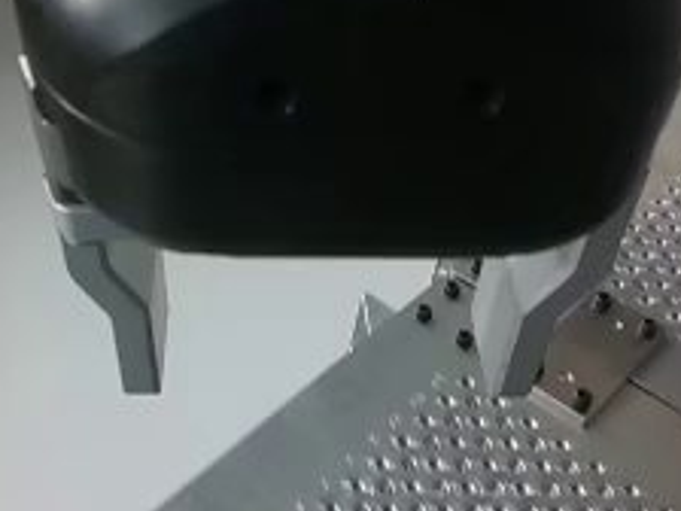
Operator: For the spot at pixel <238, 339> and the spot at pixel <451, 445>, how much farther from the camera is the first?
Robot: The extra depth of the spot at pixel <238, 339> over the spot at pixel <451, 445> is 35.6 inches.
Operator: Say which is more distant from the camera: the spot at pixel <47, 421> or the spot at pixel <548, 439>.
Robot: Between the spot at pixel <47, 421> and the spot at pixel <548, 439>, the object deeper in the scene is the spot at pixel <47, 421>.
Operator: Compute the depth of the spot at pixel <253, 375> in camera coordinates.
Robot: Measured from the camera, the spot at pixel <253, 375> is 52.9 inches away.
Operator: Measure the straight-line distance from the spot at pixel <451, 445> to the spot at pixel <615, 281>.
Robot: The vector from the spot at pixel <451, 445> to the spot at pixel <615, 281> has a length of 7.3 inches.
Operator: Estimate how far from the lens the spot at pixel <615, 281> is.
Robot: In this image, the depth of the spot at pixel <615, 281> is roughly 24.0 inches.
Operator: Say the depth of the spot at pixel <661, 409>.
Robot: The spot at pixel <661, 409> is at a depth of 20.9 inches.
